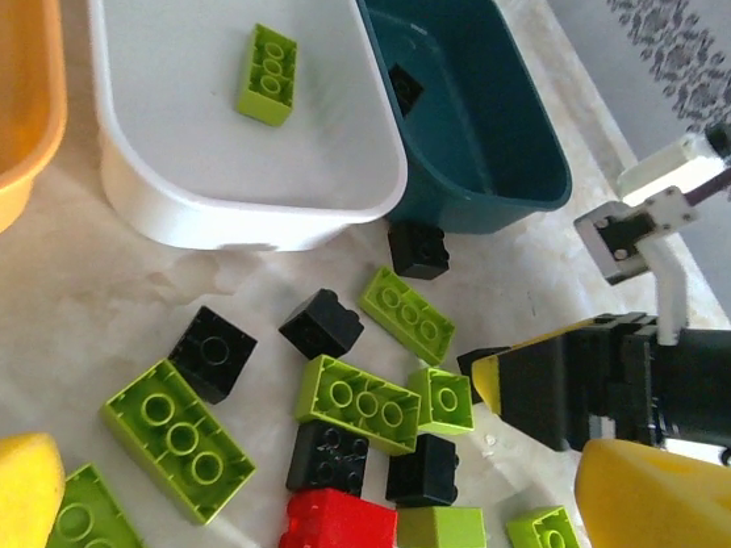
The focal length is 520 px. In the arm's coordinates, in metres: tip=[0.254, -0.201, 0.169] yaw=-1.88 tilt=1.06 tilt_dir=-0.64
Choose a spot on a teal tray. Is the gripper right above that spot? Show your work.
Teal tray: pixel (481, 113)
Where the gripper would land: (133, 517)
Error right in the image ≈ 0.231 m
Error up in the image ≈ 0.327 m
Image right, in the arm's axes = (cos(yaw), sin(yaw)) = (cos(-1.88), sin(-1.88)) = (-0.304, -0.953)
Image up, in the arm's axes = (-sin(yaw), cos(yaw)) = (0.953, -0.304)
Move = error right × image right + error up × image up = 0.231 × (-0.304, -0.953) + 0.327 × (0.953, -0.304) = (0.241, -0.320) m
Target = tip + move = (0.254, -0.201) + (0.241, -0.320) = (0.495, -0.521) m
Length of the move = √(0.241² + (-0.320)²) = 0.401 m
Lined up (within 0.02 m)? 0.401 ≥ 0.02, so no
